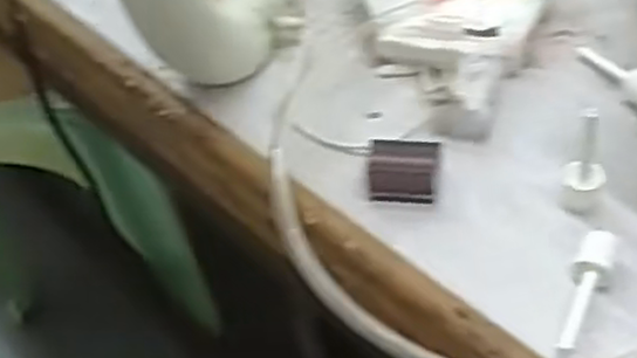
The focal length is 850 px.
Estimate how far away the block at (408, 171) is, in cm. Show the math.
Endpoints: (365, 171), (439, 171)
Real size ≈ 3.8 cm
Size in the image = 439 - 365 = 74 px
Distance from the camera = focal length * real size / size in the image = 850 * 3.8 / 74 = 43.6 cm
